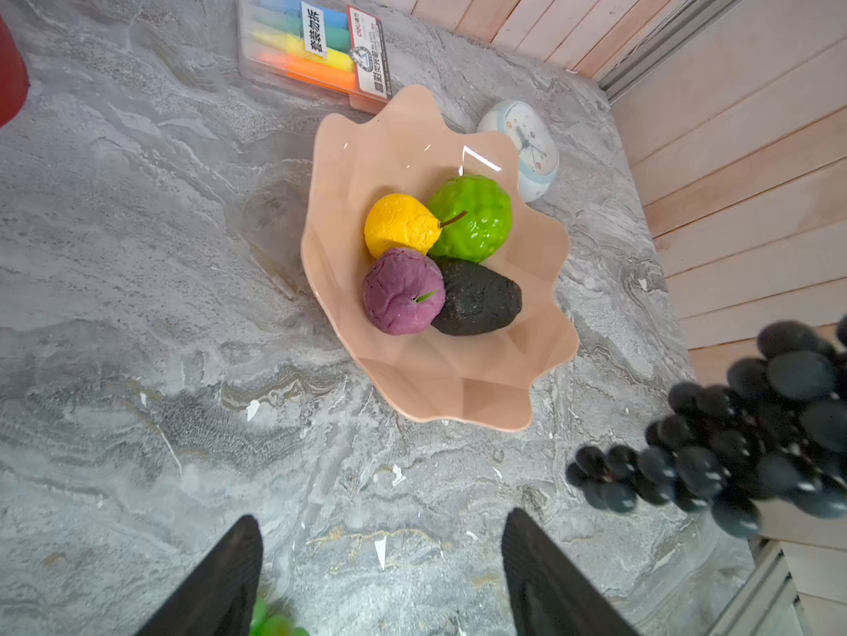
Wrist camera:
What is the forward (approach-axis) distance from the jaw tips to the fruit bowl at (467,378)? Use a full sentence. The gripper's remaining advance to be level with the fruit bowl at (467,378) is 18.0 cm.
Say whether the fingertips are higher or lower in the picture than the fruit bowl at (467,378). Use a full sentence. The fingertips are lower in the picture.
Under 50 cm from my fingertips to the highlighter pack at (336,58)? yes
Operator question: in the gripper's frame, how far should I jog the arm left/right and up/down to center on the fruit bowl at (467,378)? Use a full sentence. To center the fruit bowl at (467,378) on the tool axis, the gripper moves 7.3 cm right and 7.8 cm down.
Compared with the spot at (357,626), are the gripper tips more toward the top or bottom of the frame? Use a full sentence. The gripper tips are closer to the top edge than the spot at (357,626).
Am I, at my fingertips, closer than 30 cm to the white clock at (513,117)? no
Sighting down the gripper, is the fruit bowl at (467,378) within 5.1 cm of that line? no
